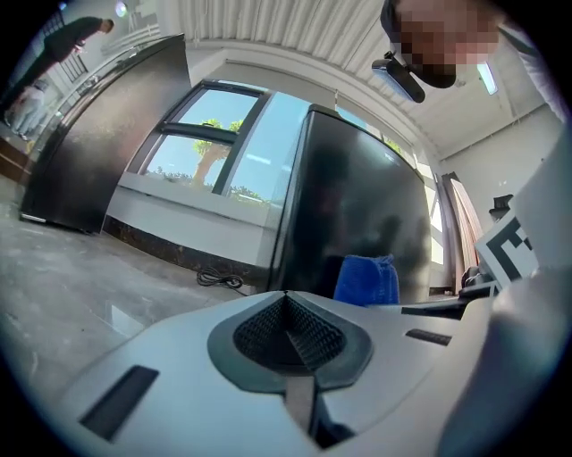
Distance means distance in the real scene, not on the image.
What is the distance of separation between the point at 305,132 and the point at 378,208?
0.188 m

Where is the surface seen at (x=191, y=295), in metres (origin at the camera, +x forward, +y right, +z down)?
(0.322, -0.271, 0.207)

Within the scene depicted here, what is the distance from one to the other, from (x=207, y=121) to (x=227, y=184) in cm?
82.1

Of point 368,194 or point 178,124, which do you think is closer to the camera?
point 368,194

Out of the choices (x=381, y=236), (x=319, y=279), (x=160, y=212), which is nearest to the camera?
(x=319, y=279)

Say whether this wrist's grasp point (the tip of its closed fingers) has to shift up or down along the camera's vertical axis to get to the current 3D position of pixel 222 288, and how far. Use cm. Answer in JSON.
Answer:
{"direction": "down", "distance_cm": 18.8}

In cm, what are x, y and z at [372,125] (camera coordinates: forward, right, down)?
(152.2, 131.0, -149.7)

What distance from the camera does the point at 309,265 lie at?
16.5 centimetres

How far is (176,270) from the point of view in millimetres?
486

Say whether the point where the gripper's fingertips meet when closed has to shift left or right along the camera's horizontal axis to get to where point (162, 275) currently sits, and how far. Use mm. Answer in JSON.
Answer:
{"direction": "left", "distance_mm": 450}

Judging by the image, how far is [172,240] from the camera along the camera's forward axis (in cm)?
56.4

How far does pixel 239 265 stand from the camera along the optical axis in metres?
0.627

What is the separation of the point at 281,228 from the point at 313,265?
2.69 inches

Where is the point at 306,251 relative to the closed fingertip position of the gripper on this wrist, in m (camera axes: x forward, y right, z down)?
(0.057, 0.019, -0.021)

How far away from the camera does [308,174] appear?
0.187 meters

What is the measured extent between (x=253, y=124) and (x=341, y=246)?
4.504ft

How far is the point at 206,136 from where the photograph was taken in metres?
1.021

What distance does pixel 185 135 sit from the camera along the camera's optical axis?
99.4cm

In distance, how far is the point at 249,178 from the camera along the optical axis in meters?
1.127

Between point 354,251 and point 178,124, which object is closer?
point 354,251

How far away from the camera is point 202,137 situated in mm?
1023

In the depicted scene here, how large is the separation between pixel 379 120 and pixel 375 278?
2781 mm

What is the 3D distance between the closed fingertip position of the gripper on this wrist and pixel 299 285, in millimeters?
55

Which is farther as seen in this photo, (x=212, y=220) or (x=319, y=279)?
(x=212, y=220)

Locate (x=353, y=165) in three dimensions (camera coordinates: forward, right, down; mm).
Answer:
(210, 121, -105)

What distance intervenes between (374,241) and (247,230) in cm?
57.5

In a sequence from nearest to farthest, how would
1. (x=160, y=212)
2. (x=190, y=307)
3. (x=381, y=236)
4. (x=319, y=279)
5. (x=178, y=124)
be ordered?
(x=319, y=279), (x=381, y=236), (x=190, y=307), (x=160, y=212), (x=178, y=124)
